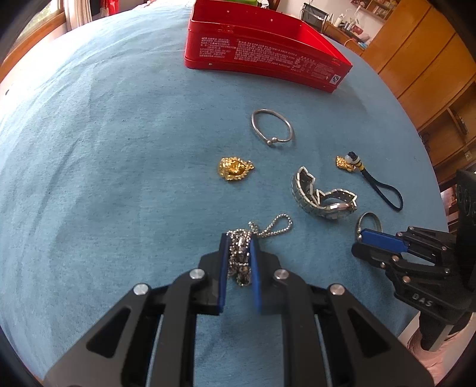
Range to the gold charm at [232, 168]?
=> 14.8 centimeters
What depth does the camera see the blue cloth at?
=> 12.0 centimeters
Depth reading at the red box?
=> 17.6 centimeters
